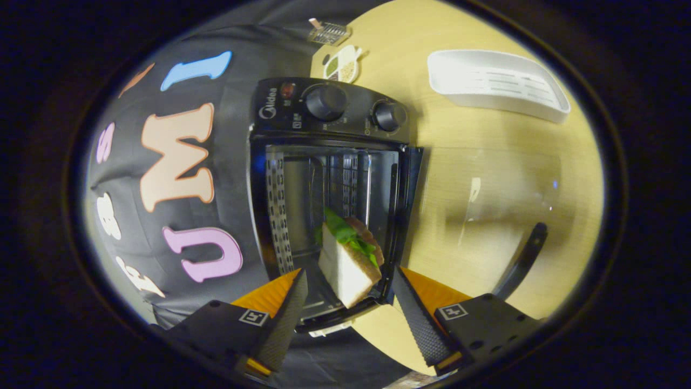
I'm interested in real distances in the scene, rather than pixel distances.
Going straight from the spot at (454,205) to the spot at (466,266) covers 3.7 inches.
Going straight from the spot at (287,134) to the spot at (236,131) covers 20.4 inches.
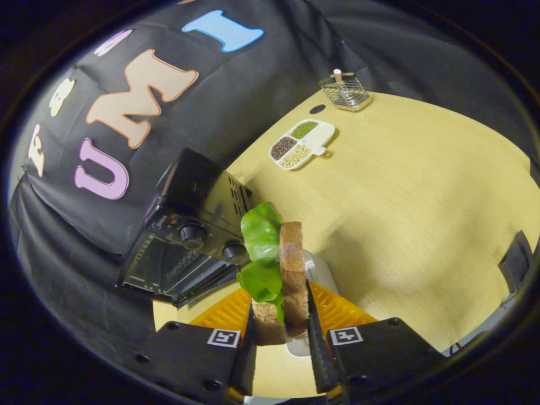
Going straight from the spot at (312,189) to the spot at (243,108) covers 17.9 inches.
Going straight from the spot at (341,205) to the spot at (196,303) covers 16.3 inches.
